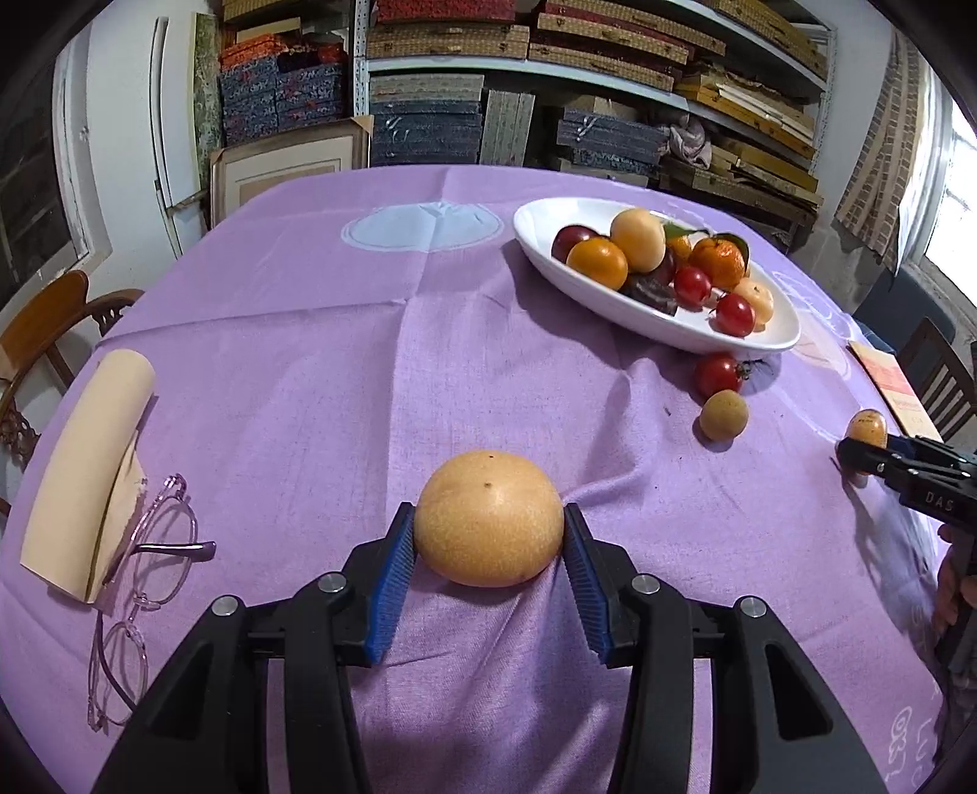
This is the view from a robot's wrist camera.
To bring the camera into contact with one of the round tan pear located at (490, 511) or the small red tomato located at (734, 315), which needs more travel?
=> the small red tomato
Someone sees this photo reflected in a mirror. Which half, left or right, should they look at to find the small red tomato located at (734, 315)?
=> left
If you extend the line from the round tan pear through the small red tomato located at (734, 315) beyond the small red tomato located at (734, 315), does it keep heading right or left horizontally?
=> right
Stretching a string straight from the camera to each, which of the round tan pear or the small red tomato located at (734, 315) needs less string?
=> the round tan pear
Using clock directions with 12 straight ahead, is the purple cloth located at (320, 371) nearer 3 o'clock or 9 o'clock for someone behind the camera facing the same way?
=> 9 o'clock
